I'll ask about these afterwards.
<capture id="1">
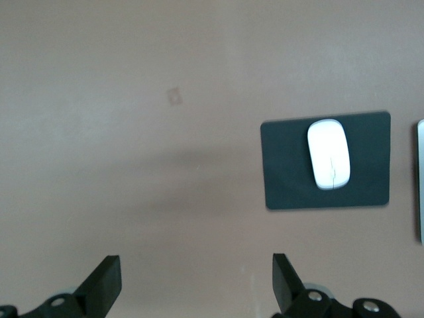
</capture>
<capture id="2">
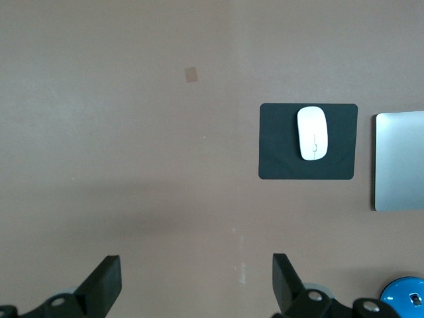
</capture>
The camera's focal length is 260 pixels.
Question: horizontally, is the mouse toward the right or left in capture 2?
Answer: right

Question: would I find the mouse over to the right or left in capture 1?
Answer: right

